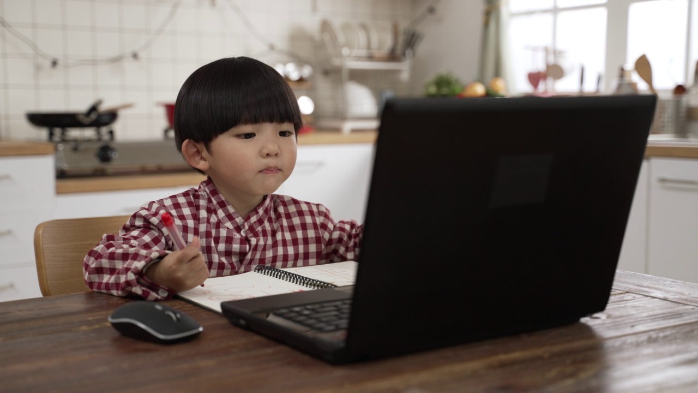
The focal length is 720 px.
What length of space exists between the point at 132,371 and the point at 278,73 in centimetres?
69

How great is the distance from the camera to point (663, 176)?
2371 millimetres

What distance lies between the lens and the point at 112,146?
264cm

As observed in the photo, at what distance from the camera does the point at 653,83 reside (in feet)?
9.87

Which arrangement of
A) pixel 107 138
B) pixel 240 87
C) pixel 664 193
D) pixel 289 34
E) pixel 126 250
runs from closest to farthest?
pixel 126 250, pixel 240 87, pixel 664 193, pixel 107 138, pixel 289 34

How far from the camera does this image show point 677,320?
80cm

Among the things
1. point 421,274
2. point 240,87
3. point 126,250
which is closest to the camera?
point 421,274

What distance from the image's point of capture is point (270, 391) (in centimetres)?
56

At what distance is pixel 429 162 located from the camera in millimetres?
564

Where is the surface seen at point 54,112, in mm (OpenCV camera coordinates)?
(-1237, -354, 3029)

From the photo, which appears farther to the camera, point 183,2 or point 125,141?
point 183,2

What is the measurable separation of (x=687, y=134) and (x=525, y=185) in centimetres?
249

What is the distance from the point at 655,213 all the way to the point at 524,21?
141 centimetres

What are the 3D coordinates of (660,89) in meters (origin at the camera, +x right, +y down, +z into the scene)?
(1.28, -0.44, 2.97)

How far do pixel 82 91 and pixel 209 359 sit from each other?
9.02 feet

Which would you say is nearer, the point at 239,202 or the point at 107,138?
the point at 239,202

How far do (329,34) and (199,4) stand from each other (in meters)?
0.66

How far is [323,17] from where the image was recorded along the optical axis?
12.3 ft

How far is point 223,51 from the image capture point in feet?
11.4

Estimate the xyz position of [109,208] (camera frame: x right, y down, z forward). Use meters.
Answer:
(-0.86, 0.04, 2.58)

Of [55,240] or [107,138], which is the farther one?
[107,138]

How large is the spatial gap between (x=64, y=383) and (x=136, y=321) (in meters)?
0.12

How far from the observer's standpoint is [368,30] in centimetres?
368
